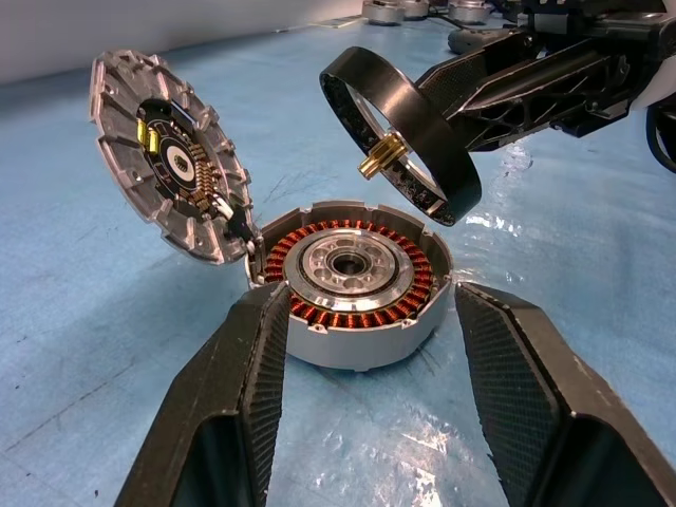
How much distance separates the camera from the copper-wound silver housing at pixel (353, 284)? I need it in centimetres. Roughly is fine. 19 cm
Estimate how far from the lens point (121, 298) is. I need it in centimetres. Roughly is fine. 21 cm
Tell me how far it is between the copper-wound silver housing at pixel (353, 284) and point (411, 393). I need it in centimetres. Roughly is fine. 5 cm
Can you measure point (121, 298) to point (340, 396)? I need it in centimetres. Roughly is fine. 12 cm
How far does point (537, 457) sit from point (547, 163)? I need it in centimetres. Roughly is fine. 34 cm
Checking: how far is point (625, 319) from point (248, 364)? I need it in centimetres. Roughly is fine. 21 cm
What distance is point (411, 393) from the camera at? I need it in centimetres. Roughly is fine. 17 cm
